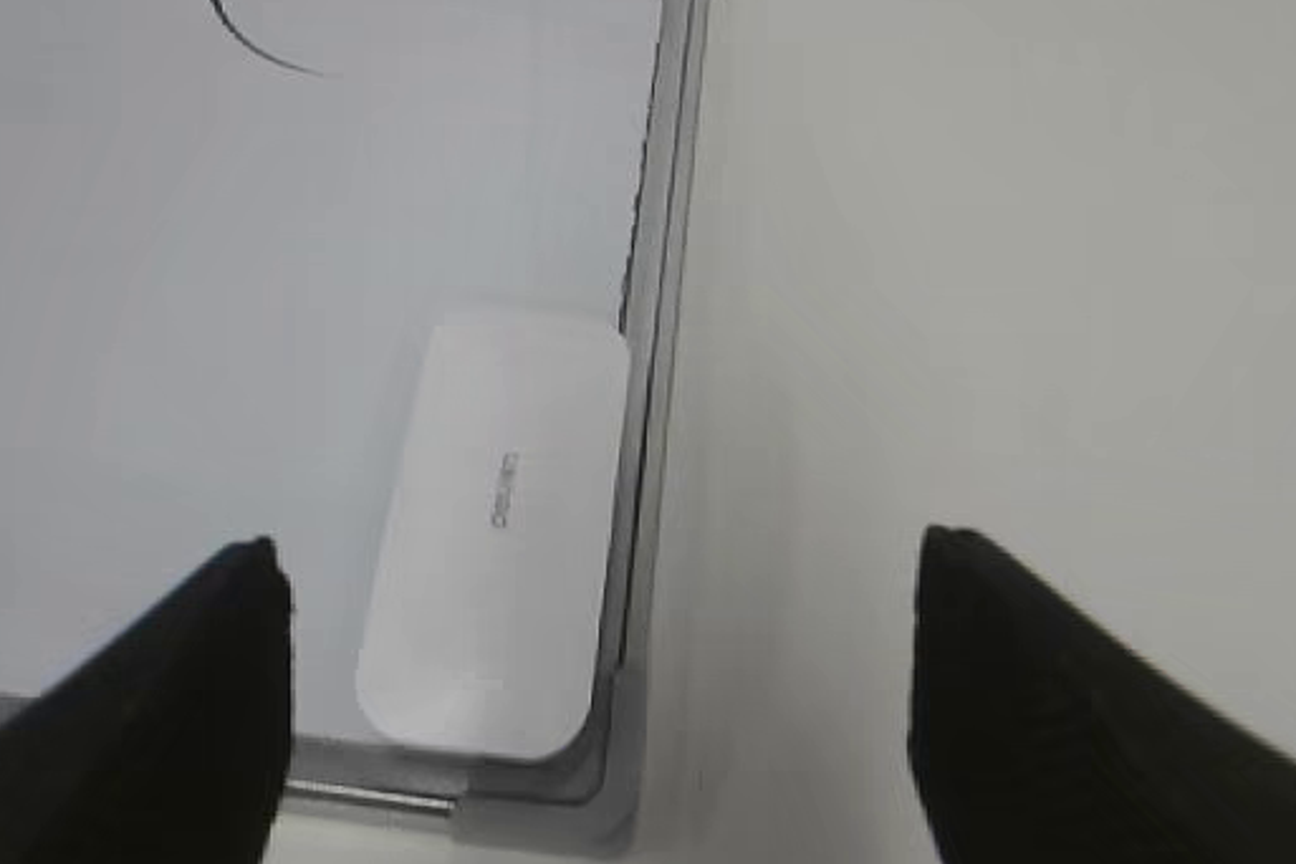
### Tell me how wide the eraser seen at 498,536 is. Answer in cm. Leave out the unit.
6.4

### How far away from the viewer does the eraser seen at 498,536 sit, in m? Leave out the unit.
0.353

